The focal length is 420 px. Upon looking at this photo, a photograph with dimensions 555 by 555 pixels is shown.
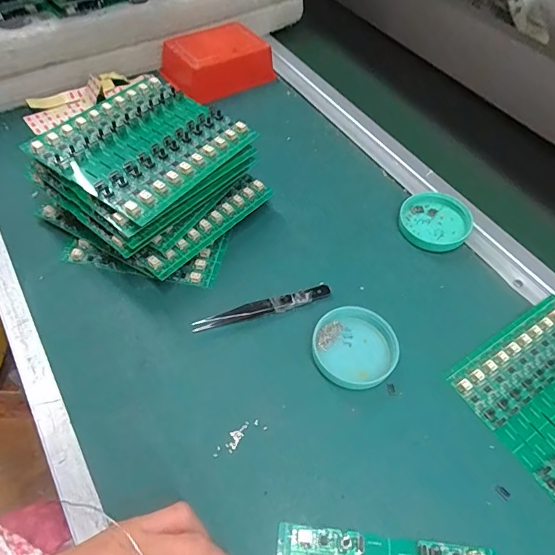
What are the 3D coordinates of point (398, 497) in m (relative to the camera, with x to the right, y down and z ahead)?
(0.078, 0.143, 0.271)

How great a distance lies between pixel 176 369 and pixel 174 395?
2.0cm

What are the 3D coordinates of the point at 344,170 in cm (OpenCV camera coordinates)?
(7.4, -11.9, 46.4)

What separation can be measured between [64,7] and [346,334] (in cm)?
47.7

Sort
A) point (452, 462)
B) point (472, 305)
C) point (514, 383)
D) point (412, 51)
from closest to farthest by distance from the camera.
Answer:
point (452, 462)
point (514, 383)
point (472, 305)
point (412, 51)

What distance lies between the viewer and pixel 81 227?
1.205ft

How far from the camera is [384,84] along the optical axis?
652mm

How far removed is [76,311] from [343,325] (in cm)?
21.2

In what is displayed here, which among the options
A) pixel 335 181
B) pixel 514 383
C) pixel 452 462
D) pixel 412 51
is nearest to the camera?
pixel 452 462

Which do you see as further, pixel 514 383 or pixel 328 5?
pixel 328 5

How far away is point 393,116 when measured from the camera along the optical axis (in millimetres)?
665

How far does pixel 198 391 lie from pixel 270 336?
2.71 inches

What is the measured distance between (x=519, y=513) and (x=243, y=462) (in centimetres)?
18.3

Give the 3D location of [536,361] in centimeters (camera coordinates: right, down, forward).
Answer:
(20.6, 6.7, 33.2)

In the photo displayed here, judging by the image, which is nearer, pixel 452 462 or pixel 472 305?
pixel 452 462

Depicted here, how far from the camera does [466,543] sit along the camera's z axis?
0.848ft

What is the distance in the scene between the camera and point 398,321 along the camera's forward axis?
34.6cm

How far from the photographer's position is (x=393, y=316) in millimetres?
349

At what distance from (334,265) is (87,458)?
0.245m

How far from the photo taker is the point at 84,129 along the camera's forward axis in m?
0.348

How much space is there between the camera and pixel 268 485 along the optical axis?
27.0 centimetres

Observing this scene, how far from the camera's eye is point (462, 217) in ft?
1.355

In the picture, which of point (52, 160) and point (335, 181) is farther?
point (335, 181)
